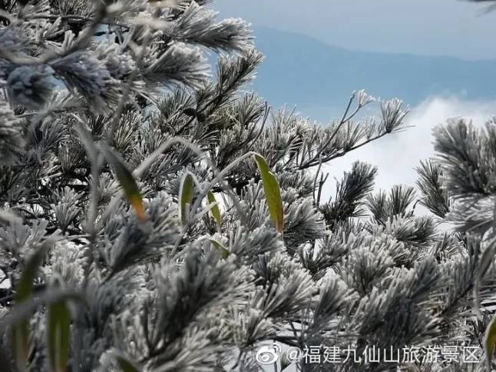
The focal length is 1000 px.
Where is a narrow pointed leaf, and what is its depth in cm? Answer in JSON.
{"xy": [24, 296], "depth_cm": 80.0}
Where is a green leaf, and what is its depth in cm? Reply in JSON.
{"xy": [271, 194], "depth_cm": 113.8}
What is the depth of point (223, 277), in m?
0.882
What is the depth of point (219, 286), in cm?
88.0
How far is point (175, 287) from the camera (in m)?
0.871
